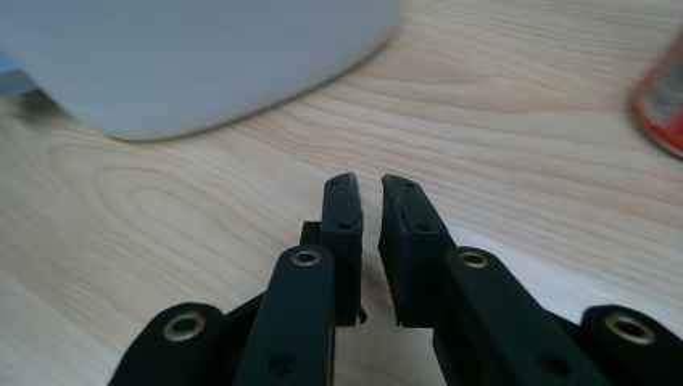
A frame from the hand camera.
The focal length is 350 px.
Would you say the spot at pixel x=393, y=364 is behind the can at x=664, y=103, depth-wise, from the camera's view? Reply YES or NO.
NO

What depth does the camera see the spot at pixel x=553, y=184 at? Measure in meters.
0.133m

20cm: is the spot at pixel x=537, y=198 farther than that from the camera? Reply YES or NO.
NO

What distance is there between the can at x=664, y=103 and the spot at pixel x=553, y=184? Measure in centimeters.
5.0cm

